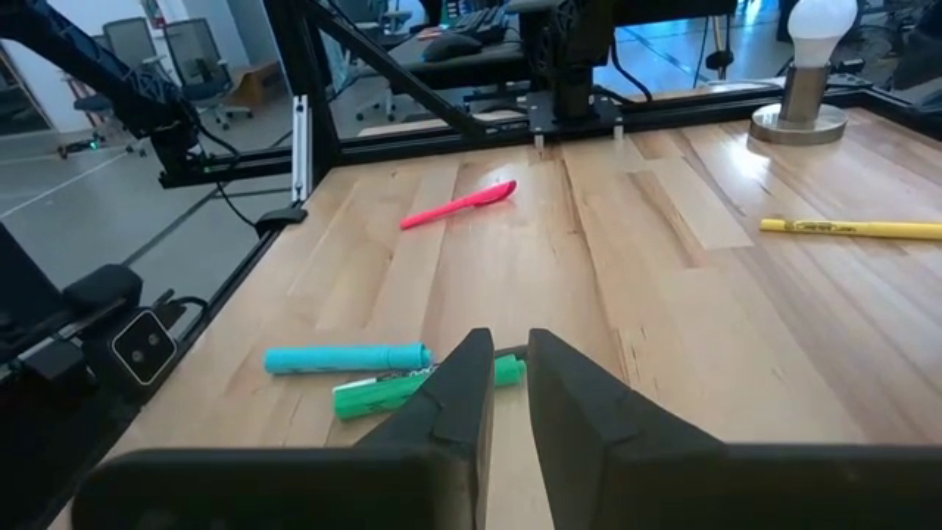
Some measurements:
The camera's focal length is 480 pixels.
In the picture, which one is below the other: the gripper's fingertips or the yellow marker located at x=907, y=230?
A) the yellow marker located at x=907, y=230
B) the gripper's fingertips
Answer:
B) the gripper's fingertips
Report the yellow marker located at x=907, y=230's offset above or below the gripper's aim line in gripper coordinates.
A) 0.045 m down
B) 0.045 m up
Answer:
A) 0.045 m down
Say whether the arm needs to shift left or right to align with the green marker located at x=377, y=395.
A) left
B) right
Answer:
A) left
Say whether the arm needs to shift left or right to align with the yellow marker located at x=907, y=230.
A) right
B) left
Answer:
A) right
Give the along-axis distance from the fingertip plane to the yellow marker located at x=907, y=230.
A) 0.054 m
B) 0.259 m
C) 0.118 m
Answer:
B) 0.259 m
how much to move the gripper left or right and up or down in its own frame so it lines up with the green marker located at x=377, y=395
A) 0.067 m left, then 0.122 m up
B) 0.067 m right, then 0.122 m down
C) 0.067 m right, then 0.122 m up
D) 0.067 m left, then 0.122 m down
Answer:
D) 0.067 m left, then 0.122 m down
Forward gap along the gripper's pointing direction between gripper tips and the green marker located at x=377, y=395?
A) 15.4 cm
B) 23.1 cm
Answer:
A) 15.4 cm
